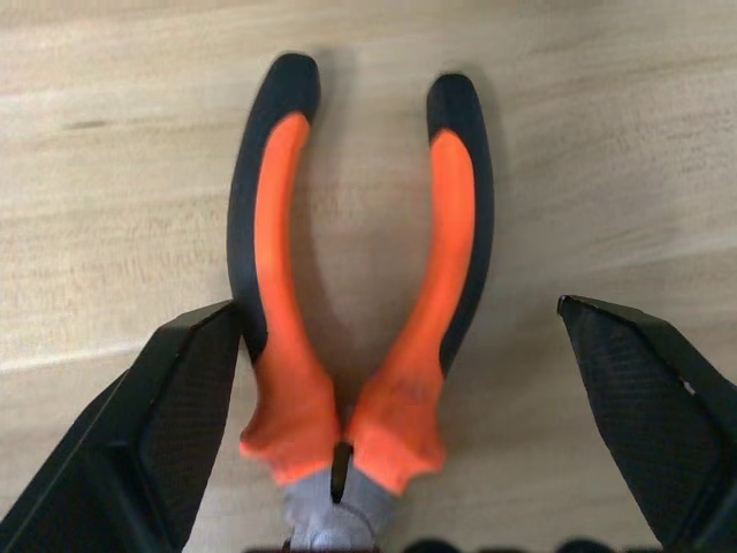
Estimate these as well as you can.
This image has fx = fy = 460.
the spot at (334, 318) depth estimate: 11 cm
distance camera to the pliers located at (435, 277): 10 cm
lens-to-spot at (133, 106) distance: 11 cm
